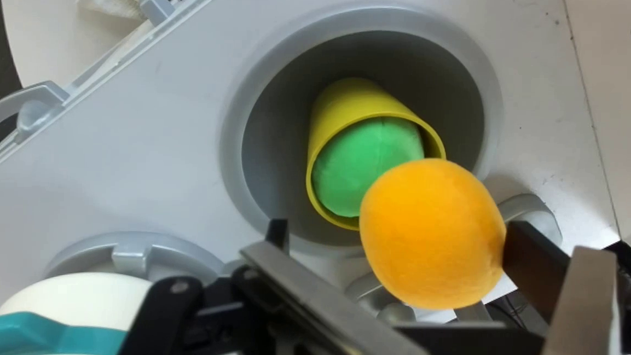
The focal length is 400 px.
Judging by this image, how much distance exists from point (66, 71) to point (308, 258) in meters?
0.541

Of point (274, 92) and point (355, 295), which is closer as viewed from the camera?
point (274, 92)

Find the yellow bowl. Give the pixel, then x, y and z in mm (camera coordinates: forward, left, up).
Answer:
[347, 102], at (203, -16, 38)

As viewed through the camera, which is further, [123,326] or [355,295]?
[355,295]

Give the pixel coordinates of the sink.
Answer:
(277, 158)

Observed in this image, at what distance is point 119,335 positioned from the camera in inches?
7.66

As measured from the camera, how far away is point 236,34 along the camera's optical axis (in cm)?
18.5

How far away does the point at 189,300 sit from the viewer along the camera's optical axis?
3.79 inches

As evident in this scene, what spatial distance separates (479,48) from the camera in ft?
0.668

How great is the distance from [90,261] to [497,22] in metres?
0.262

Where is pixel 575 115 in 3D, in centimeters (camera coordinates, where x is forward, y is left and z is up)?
(23.5, -15.4, 3.7)

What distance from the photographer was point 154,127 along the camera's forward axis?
0.684ft

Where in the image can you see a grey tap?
(531, 217)

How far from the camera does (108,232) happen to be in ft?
0.802

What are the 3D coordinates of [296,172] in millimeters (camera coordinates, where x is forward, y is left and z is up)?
(236, 11, 3)

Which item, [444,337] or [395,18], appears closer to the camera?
[444,337]

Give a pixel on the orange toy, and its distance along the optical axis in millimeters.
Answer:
(433, 235), 140 millimeters

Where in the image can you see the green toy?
(367,156)

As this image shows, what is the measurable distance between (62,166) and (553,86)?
271 mm

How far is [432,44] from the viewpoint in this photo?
0.199 metres

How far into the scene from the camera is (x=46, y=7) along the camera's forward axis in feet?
1.850

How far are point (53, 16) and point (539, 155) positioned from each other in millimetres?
637
